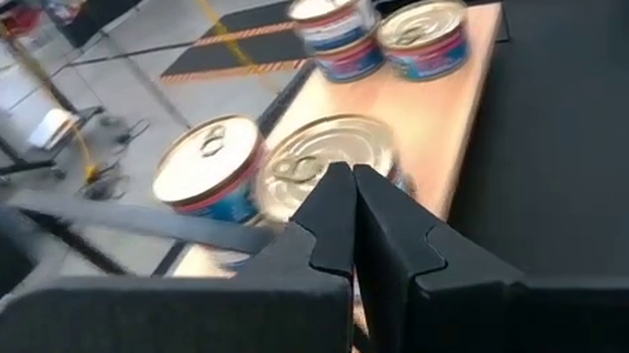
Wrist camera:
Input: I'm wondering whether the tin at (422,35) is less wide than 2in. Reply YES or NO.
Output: NO.
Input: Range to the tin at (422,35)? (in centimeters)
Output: Roughly 41.9cm from the viewpoint.
